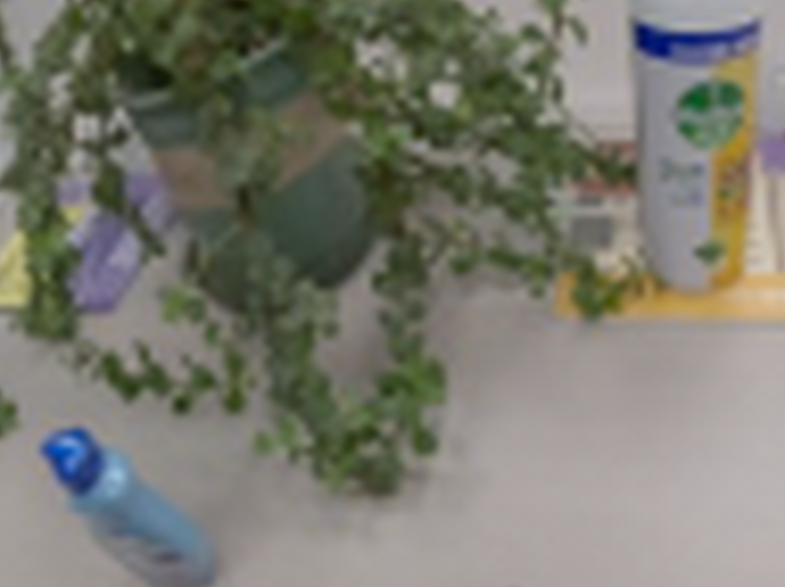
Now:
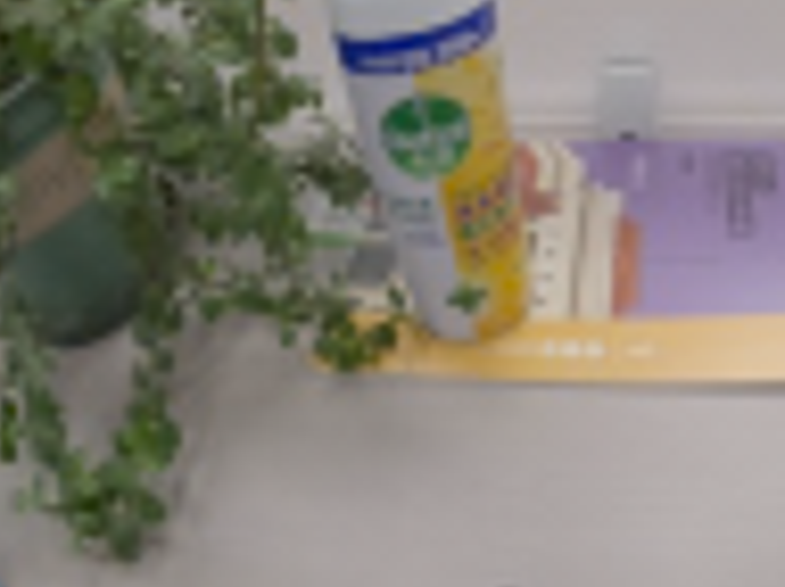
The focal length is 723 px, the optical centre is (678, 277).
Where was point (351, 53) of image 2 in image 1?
[658, 42]
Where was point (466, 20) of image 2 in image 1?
[752, 25]
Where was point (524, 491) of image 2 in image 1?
[770, 404]
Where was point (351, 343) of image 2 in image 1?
[602, 292]
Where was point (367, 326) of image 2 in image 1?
[615, 278]
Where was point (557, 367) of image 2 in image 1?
[777, 311]
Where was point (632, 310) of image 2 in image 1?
out of view
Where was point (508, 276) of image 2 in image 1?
[741, 235]
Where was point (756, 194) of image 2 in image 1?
out of view
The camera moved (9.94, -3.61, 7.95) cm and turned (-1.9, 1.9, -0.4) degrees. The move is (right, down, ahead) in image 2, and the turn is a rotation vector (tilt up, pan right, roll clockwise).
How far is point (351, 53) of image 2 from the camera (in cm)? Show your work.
In image 1: (658, 42)
Lens distortion: too large to triangulate
Depth by eye ≈ 23.2 cm
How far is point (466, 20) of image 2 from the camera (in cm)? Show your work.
In image 1: (752, 25)
Lens distortion: too large to triangulate
Depth by eye ≈ 23.5 cm
